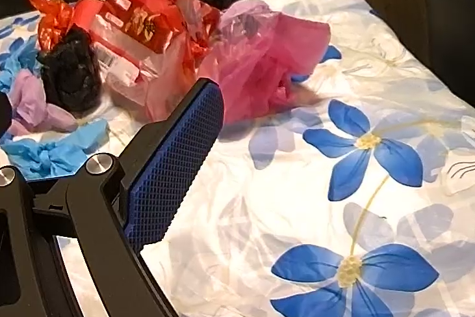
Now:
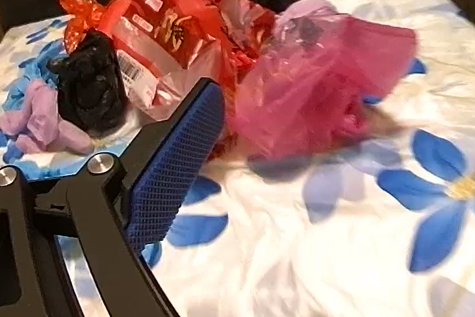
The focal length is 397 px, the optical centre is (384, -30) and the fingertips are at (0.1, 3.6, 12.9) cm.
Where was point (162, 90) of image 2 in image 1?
[144, 70]
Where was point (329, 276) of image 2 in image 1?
[271, 205]
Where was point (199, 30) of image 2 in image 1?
[168, 24]
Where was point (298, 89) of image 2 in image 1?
[243, 67]
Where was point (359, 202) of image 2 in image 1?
[290, 152]
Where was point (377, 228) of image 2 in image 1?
[304, 170]
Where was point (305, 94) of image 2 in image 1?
[248, 71]
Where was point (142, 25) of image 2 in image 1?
[114, 21]
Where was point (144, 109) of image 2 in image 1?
[120, 89]
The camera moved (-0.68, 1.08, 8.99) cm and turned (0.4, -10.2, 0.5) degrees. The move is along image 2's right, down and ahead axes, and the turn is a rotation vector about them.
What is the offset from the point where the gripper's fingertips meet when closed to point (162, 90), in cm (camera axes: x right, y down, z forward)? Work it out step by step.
In image 1: (144, 70)
Lens distortion: too large to triangulate
Depth ≈ 19.7 cm
Right of the camera ≈ -13.0 cm
Down from the camera ≈ 7.0 cm
Offset = (right, down, depth) - fingertips = (-13.0, 7.0, 19.7) - (0.1, 3.6, 12.9) = (-13.1, 3.4, 6.8) cm
Between the fingers? no
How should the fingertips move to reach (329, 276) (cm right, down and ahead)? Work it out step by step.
In image 1: (271, 205)
Lens distortion: too large to triangulate
Depth ≈ 16.4 cm
Right of the camera ≈ -3.0 cm
Down from the camera ≈ 16.4 cm
Offset = (right, down, depth) - fingertips = (-3.0, 16.4, 16.4) - (0.1, 3.6, 12.9) = (-3.1, 12.8, 3.5) cm
Between the fingers? no
